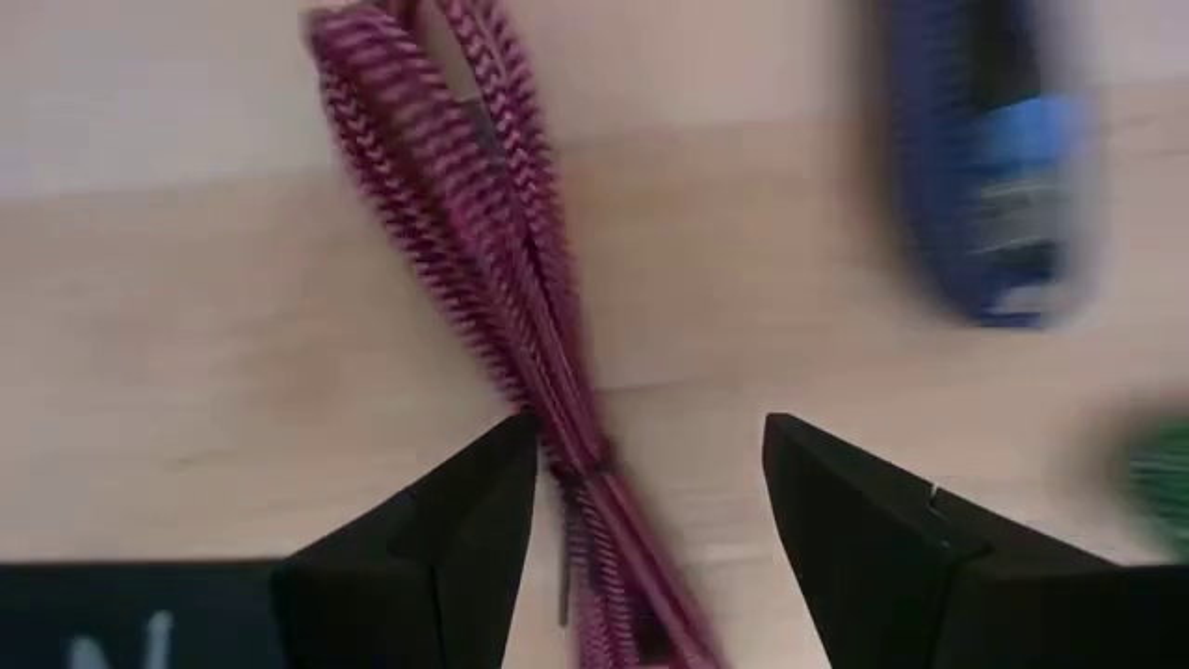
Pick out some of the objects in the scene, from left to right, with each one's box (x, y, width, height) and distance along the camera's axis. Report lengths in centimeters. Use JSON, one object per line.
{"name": "maroon braided cord", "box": [310, 0, 413, 669], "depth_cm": 10.5}
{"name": "blue plastic object", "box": [886, 0, 192, 327], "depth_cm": 10.0}

